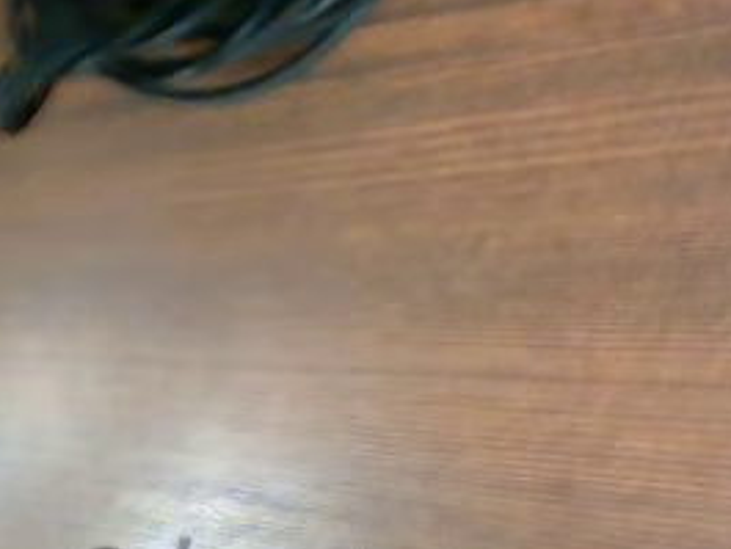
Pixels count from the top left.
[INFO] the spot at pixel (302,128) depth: 19.8 cm.
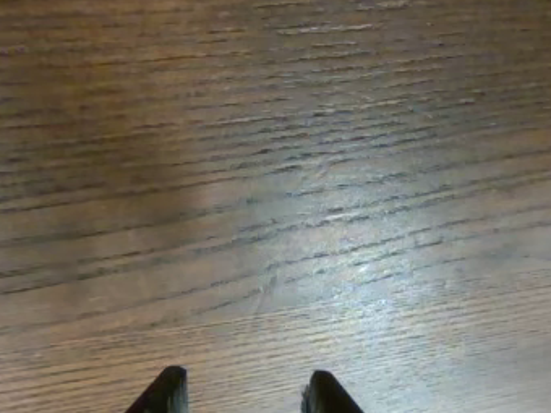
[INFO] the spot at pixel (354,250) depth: 12.1 cm.
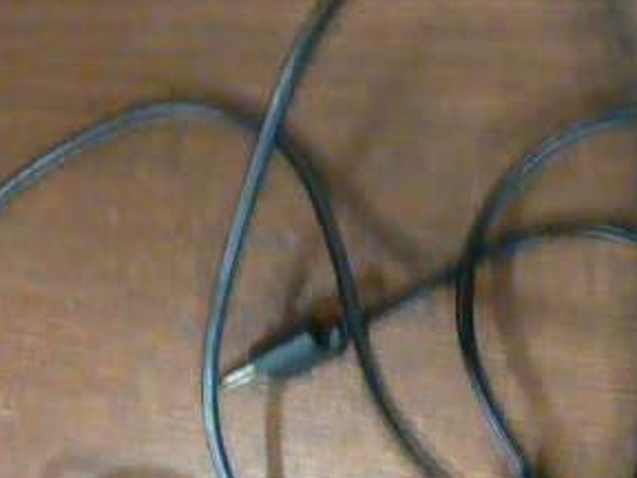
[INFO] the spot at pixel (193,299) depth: 18.0 cm.
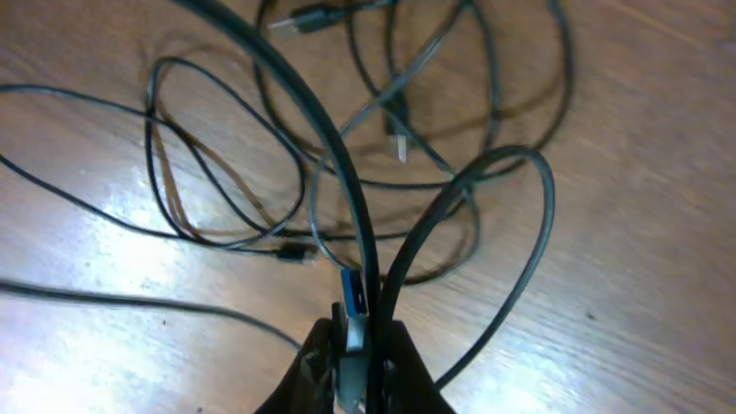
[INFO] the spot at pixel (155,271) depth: 25.4 cm.
